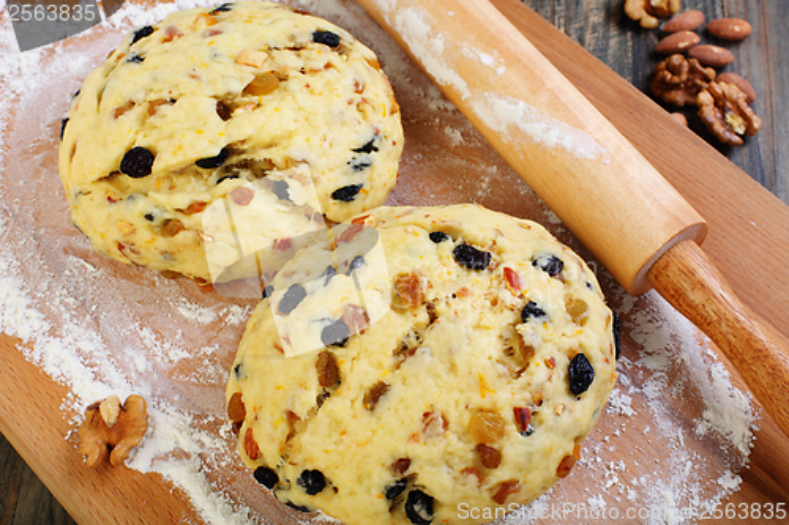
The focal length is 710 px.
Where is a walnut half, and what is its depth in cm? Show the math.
Position in the image: (112, 429)
Edge pixels: (86, 456), (144, 399)
Size in pixels = √((144 − 86)² + (456 − 399)²) = 81 px
Real size ≈ 3.1 cm
Distance from the camera = focal length × real size ÷ size in pixels = 710 × 3.1 ÷ 81 = 27.2 cm
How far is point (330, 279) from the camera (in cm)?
22.9
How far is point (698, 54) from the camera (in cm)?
34.4
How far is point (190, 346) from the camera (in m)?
0.287
